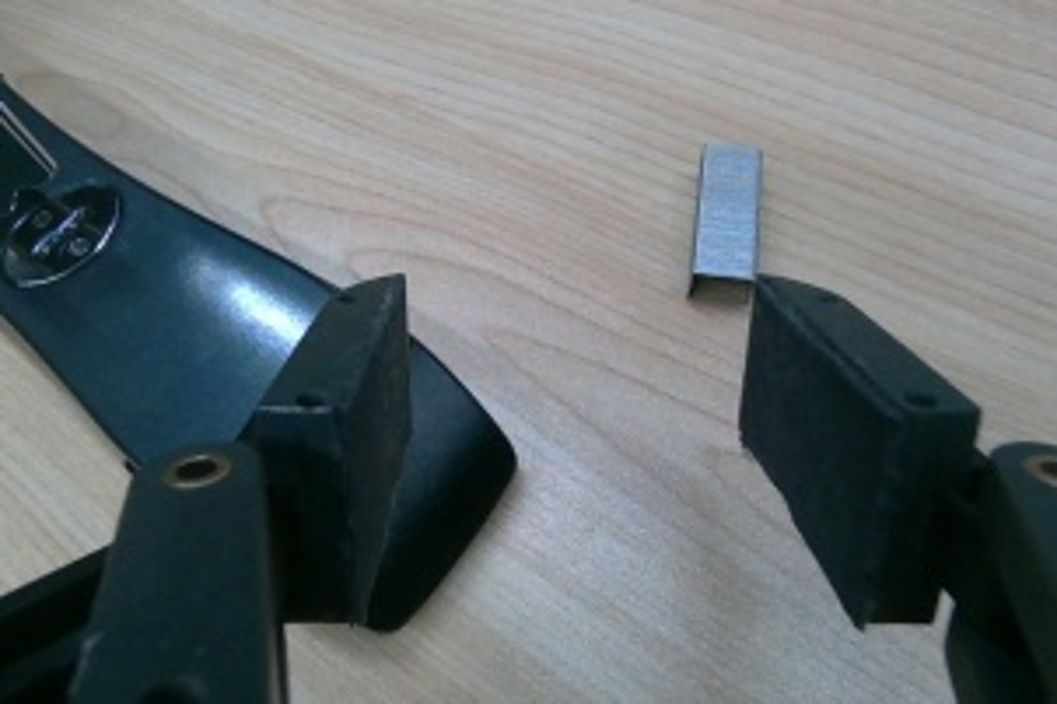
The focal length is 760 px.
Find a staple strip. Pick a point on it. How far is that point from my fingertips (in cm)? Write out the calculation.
Where the fingertips would meet: at (573, 327), depth ≈ 11.2 cm
Staple strip: at (729, 215), depth ≈ 15.7 cm
Forward = object depth - fingertip depth = 15.7 - 11.2 = 4.5 cm
Right of the fingertips ≈ 3.6 cm
Down from the fingertips ≈ -2.1 cm
Distance = √(forward² + right² + down²) = √(4.5² + 3.6² + (-2.1)²) = 6.1 cm
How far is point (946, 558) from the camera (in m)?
0.070
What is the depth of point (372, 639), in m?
0.130
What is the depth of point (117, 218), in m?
0.166
